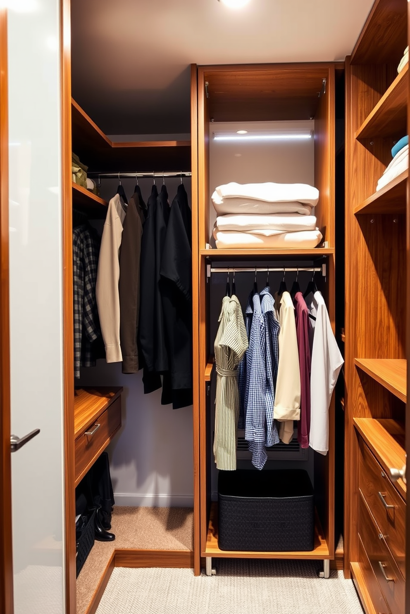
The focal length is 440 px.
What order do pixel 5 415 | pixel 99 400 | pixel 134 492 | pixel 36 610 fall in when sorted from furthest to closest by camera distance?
1. pixel 134 492
2. pixel 99 400
3. pixel 36 610
4. pixel 5 415

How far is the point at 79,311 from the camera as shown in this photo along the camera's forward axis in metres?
2.07

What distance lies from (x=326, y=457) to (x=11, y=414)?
155 cm

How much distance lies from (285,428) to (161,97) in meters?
1.78

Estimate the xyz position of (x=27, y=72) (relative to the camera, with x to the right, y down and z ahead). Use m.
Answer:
(-0.47, -0.63, 1.17)

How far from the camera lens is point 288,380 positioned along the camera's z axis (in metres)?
1.93

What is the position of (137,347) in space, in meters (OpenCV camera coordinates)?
(-0.33, 0.20, 2.16)

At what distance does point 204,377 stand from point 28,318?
3.42 ft

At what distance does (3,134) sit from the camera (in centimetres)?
101

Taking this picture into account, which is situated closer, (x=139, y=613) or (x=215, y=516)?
(x=139, y=613)

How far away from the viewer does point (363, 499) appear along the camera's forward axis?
1910 mm

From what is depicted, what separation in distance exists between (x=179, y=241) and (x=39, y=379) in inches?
43.0

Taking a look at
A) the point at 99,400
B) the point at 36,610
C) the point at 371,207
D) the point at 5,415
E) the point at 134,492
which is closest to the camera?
the point at 5,415

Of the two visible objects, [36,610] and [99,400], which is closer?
[36,610]

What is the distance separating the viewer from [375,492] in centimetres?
175

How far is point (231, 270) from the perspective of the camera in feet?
6.96

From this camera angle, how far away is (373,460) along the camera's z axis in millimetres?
1757

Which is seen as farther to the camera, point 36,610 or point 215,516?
point 215,516

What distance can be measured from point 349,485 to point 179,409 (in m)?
1.11

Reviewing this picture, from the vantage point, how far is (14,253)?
111cm

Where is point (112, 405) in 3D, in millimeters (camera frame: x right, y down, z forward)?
(-502, 532, 2377)

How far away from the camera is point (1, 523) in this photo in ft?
3.37

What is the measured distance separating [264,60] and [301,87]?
0.26m
